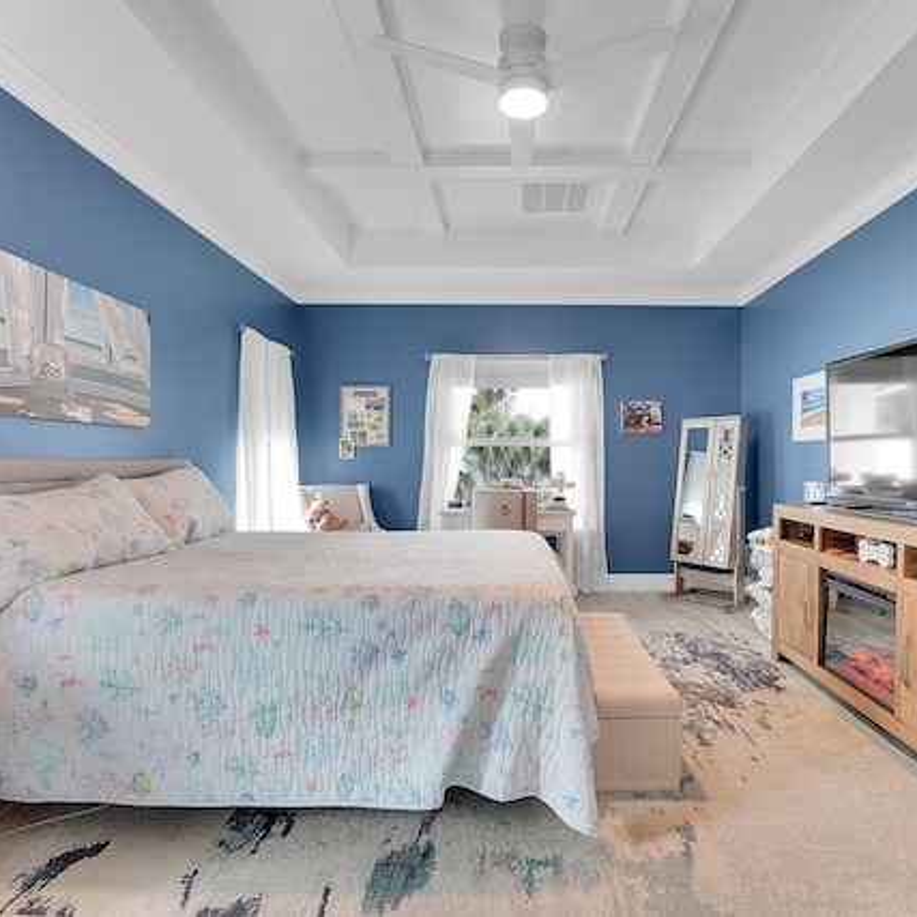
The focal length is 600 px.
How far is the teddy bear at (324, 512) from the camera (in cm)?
443.4
